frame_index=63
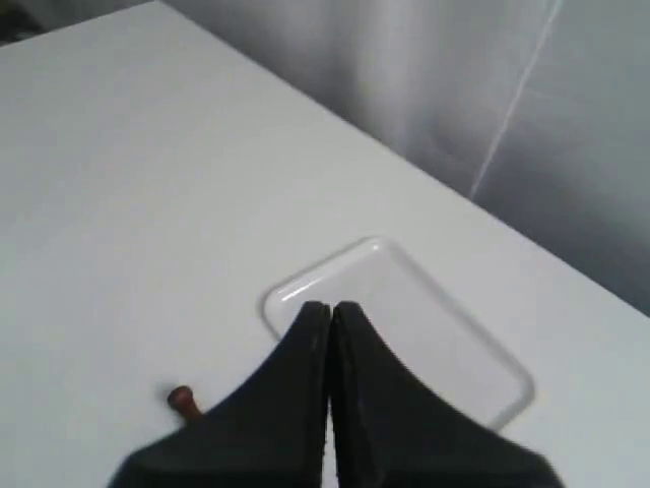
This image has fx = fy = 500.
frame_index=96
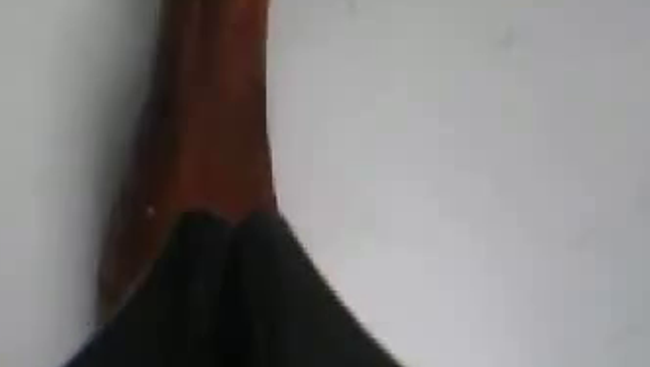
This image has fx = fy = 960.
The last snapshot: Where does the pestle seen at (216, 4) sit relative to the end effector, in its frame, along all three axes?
1 millimetre to the left, 34 millimetres up, 30 millimetres forward
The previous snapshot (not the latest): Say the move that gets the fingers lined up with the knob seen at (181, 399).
131 millimetres to the left, 244 millimetres down
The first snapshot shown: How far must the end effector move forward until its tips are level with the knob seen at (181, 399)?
approx. 284 millimetres
